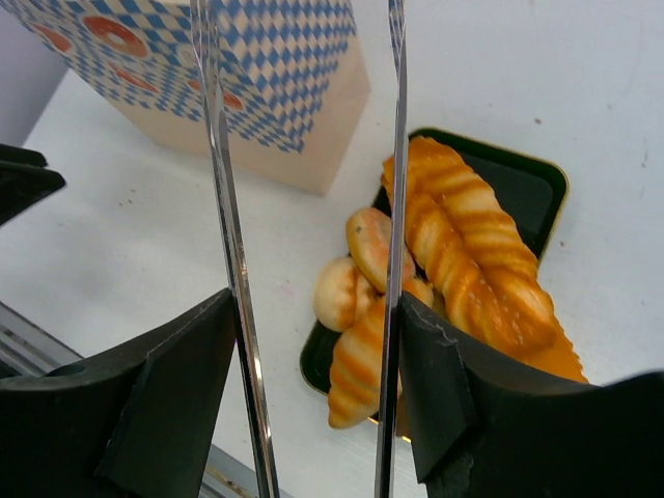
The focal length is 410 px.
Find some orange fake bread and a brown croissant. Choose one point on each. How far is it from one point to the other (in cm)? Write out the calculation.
Orange fake bread: pixel (344, 295), depth ≈ 37.7 cm
Brown croissant: pixel (462, 238), depth ≈ 37.3 cm
Offset across the image ≈ 12.0 cm
Depth offset = 37.7 − 37.3 = 0.4 cm
Distance = √(offset across the image² + depth offset²) = √(12.0² + 0.4²) = 12.0 cm
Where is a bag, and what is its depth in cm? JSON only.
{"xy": [294, 78], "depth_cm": 34.3}
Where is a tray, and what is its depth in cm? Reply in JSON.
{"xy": [529, 186], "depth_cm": 43.5}
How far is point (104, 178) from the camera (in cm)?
58.7
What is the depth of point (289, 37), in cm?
32.0
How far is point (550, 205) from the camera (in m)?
0.42
